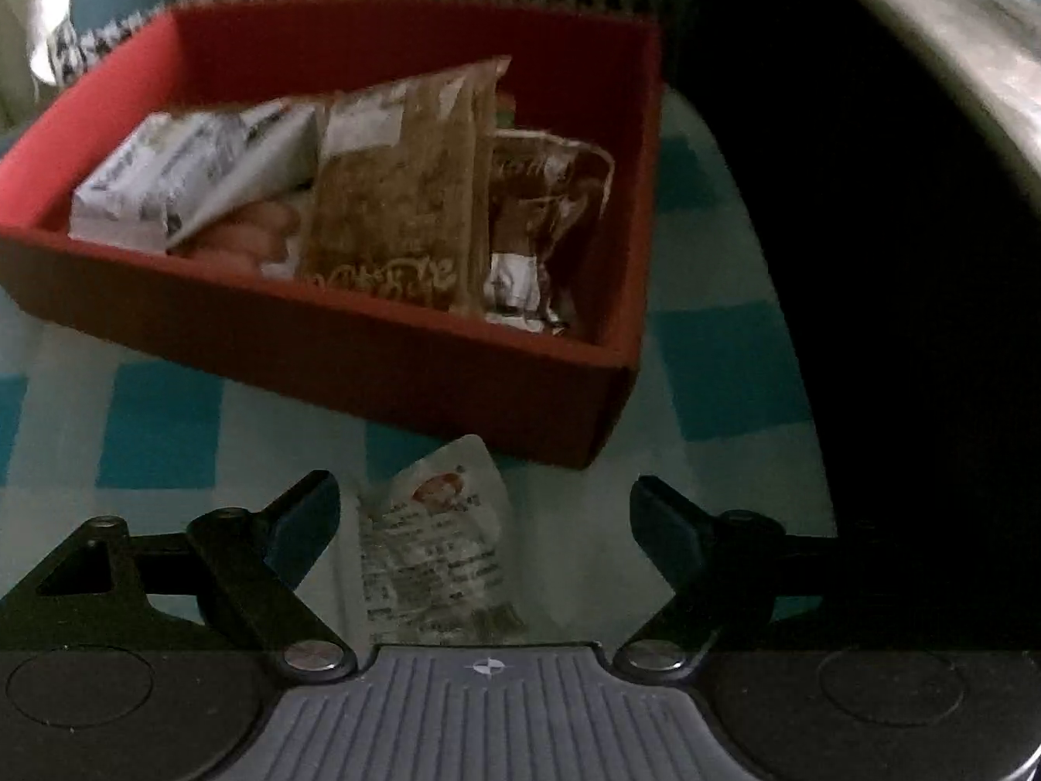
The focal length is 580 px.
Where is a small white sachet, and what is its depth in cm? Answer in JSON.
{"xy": [436, 556], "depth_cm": 16.4}
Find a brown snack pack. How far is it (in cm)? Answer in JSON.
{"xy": [405, 191], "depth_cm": 19.8}
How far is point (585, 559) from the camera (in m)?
0.18
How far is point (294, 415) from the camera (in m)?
0.20
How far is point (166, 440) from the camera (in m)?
0.20
